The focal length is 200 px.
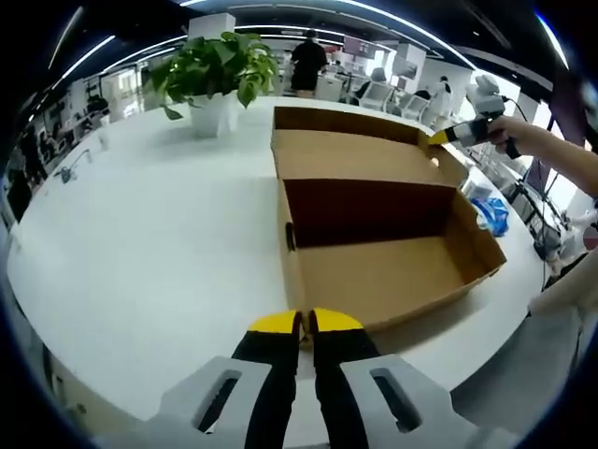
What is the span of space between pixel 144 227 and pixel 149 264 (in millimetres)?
76

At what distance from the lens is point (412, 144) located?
343mm

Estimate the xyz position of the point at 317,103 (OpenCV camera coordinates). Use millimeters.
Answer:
(55, -591, 851)

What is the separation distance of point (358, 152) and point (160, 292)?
1.100 feet

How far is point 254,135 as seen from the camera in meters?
0.485

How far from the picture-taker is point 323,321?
0.092m

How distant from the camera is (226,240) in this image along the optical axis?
24.6 cm

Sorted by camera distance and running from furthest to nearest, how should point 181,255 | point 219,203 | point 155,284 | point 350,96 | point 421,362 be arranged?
point 350,96
point 219,203
point 181,255
point 155,284
point 421,362

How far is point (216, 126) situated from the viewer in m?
0.447

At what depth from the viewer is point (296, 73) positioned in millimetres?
2091

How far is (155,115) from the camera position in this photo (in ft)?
2.128

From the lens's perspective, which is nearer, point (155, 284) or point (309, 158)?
point (155, 284)

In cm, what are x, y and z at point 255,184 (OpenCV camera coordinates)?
(-8.8, -6.6, 33.3)

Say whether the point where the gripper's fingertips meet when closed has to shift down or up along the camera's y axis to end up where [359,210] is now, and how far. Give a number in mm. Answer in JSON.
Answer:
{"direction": "up", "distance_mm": 65}

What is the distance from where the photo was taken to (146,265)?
195 millimetres

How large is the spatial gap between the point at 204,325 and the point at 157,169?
1.204 ft

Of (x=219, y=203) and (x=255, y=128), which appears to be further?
(x=255, y=128)

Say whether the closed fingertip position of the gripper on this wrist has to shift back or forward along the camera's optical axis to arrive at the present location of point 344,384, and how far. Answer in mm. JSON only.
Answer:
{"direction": "back", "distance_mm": 77}

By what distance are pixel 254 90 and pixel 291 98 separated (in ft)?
1.965

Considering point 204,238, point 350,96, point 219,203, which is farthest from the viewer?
point 350,96

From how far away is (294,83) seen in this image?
2.207 m

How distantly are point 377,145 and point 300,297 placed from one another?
29.7 centimetres

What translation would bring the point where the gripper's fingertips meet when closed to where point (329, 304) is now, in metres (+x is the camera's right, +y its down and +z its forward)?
(0.027, 0.035, 0.069)

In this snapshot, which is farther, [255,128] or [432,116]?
[432,116]

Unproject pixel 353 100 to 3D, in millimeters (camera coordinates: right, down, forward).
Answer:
(678, -1740, 2373)

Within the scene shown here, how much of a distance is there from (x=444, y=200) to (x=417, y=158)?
0.098m

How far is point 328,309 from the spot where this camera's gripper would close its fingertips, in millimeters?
80
